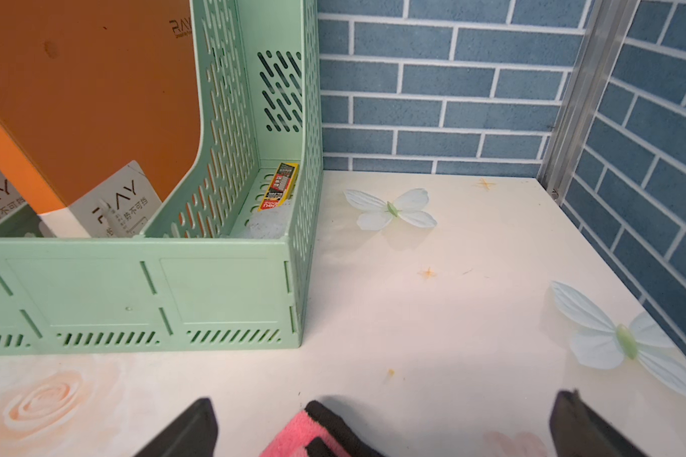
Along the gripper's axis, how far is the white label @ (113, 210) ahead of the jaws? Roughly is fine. About 5 inches along the axis.
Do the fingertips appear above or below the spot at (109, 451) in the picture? In the picture, the fingertips are above the spot at (109, 451).
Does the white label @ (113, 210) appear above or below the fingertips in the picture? In the picture, the white label @ (113, 210) is above the fingertips.
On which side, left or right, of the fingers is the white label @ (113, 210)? Left, I think.
